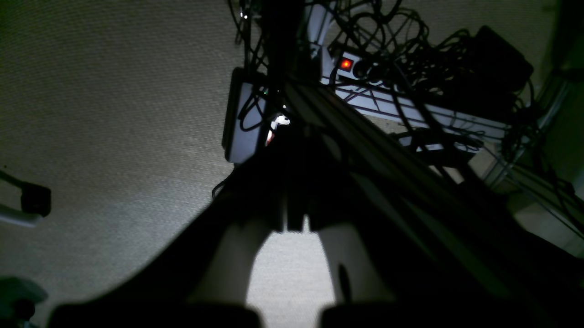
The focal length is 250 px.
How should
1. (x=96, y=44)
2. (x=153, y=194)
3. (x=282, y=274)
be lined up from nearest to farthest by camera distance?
1. (x=96, y=44)
2. (x=153, y=194)
3. (x=282, y=274)

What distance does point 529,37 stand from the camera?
701mm

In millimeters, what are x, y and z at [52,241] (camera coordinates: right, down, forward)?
(-666, 204, 664)

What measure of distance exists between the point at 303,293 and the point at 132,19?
0.99m

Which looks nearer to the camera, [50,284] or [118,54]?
[118,54]

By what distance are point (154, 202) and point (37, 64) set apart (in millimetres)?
381

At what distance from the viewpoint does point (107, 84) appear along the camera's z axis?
53.0 centimetres

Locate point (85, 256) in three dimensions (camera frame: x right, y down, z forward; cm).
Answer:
(-61.1, 26.1, 70.7)

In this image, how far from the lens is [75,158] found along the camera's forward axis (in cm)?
58.4

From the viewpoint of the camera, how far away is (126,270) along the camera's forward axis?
757mm

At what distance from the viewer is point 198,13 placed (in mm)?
513

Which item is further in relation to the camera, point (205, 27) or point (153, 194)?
point (153, 194)

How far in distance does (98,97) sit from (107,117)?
4.4cm

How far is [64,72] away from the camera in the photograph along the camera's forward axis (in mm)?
507

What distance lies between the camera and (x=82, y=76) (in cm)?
51.6

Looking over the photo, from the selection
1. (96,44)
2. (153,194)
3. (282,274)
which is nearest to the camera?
(96,44)

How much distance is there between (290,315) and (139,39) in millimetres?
1053

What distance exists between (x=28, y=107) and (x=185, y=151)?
1.065 feet

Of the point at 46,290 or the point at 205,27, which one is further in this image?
the point at 46,290

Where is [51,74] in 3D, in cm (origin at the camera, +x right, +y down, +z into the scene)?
(-50.9, -19.1, 50.4)

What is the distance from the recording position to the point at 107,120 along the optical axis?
0.56 meters

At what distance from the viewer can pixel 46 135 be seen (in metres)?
0.55

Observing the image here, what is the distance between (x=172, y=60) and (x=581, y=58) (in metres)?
1.13
